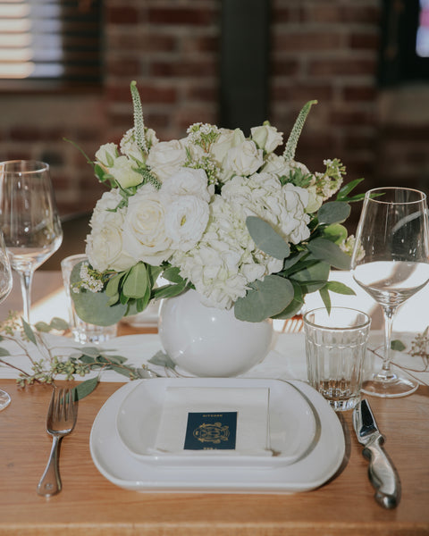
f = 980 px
Query: Calculate the distance from the white folded napkin seen at (214,422) to the surface at (293,419). [centimetres] Return JSON.
Result: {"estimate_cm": 9.0}
Query: Depth estimate for the white folded napkin seen at (214,422), please. [centimetres] Return JSON.
Result: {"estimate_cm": 111.8}
Query: Tell me the distance from the camera to the silver knife seen at (376,456). [centimetres] Return JSON.
Result: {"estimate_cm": 106.3}
Query: Is it the case that the white plate seen at (214,474) is closer to the camera than the round vase seen at (210,338)? Return JSON.
Result: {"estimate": true}
